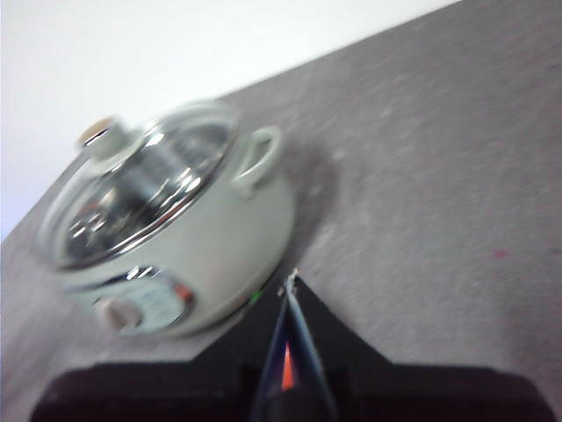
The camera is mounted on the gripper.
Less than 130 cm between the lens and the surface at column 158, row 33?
Yes
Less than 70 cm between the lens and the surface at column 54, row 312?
Yes
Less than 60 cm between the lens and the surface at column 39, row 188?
No
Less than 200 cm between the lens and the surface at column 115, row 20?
Yes
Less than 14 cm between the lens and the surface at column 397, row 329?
No
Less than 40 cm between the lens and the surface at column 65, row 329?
No
